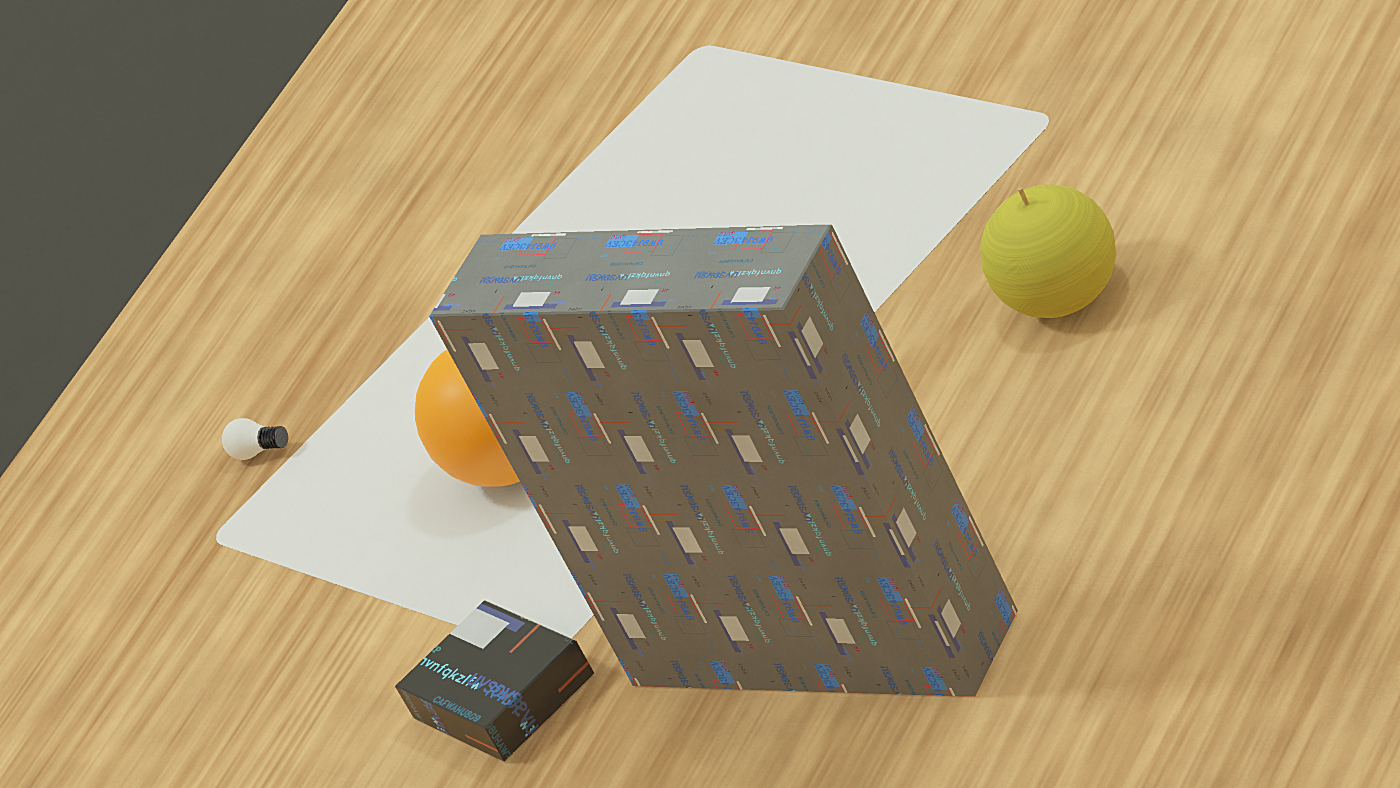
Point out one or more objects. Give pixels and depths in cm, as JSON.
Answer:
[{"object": "bulb", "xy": [251, 438], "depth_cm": 257.7}]

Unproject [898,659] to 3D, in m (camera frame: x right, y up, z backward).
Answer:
(0.090, -0.120, -2.224)

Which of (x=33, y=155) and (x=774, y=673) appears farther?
(x=33, y=155)

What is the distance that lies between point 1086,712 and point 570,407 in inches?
10.51

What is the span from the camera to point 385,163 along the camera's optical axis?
2.761 m

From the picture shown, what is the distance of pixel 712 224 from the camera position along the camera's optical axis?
8.492 ft

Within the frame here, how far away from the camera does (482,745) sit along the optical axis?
91.42 inches

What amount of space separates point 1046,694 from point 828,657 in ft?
0.347

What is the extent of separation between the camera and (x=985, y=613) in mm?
2229

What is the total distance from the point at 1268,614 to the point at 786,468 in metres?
0.227

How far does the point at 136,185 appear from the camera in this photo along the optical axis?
14.544 ft

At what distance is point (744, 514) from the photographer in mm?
2195

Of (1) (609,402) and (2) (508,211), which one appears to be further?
(2) (508,211)

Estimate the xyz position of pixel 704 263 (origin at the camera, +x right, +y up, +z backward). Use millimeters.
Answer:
(2, 57, -2133)

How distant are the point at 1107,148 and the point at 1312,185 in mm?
132

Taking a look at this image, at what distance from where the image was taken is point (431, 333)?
102.90 inches

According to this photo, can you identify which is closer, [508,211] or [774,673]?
[774,673]

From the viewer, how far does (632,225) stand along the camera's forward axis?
2.617 m
